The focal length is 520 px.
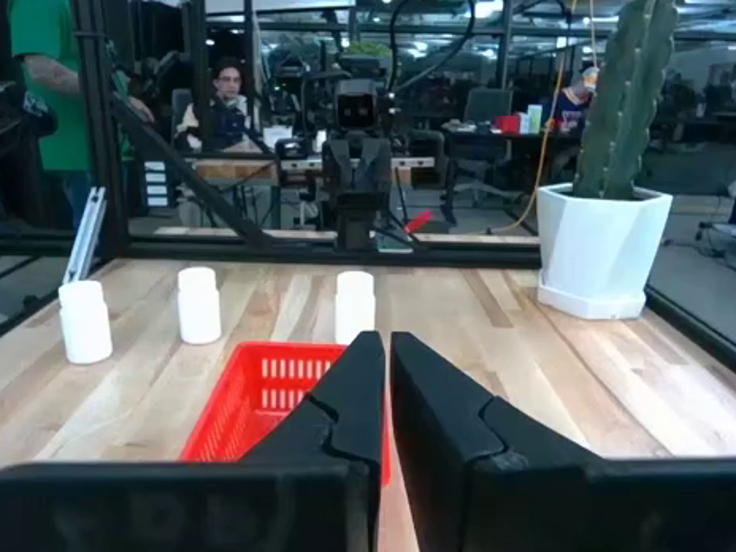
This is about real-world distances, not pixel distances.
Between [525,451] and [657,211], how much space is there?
60.2 centimetres

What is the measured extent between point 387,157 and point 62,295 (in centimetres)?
34.9

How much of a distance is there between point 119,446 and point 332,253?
0.46 m

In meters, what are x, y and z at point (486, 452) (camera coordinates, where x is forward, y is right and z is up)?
(0.061, 0.014, -0.021)

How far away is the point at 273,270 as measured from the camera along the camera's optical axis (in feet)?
2.43

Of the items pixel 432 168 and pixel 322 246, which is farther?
pixel 322 246

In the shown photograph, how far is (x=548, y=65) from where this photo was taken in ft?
12.40

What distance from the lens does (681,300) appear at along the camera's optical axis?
9.279 feet

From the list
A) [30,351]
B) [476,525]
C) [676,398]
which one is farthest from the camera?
[30,351]

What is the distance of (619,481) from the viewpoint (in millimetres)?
36

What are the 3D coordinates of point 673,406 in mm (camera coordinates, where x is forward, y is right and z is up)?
(448, 261, -112)

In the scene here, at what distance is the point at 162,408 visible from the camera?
418 mm

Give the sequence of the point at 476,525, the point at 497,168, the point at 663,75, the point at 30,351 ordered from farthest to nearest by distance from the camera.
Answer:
the point at 497,168, the point at 663,75, the point at 30,351, the point at 476,525

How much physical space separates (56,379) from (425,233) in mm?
595

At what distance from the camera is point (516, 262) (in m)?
0.79

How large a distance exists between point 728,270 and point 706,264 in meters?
0.14

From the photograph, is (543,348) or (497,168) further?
(497,168)

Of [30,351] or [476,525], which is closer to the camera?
[476,525]

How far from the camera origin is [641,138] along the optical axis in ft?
1.88

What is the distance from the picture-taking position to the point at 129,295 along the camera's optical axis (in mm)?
635

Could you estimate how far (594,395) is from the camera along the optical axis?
460 millimetres

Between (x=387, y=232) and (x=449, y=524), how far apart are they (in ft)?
2.43

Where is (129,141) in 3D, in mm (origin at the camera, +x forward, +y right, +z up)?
(799, -381, 214)
